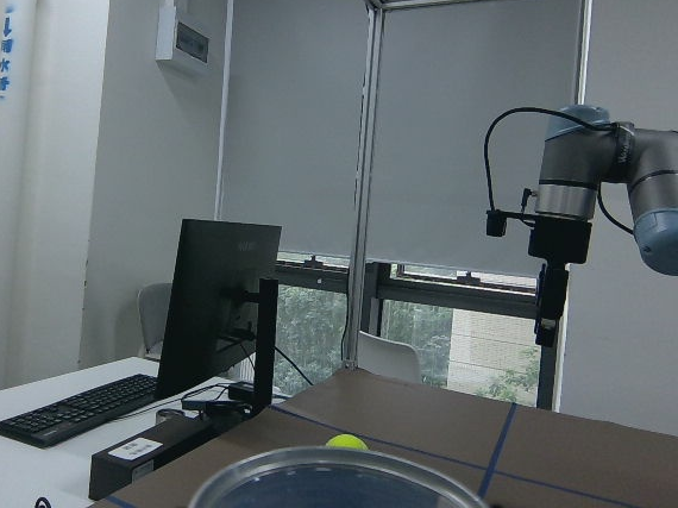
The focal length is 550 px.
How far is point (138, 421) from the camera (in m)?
1.18
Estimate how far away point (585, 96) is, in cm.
223.3
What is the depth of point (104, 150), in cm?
220.7
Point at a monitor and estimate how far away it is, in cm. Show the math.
Position in the image: (221, 311)
Opposite edges: (215, 374), (230, 223)
Size in pixels = √((230 - 215)² + (374 - 223)²) = 152 px
Actual size ≈ 31.1 cm
Distance = focal length · actual size / size in pixels = 550 · 31.1 / 152 = 112.5 cm
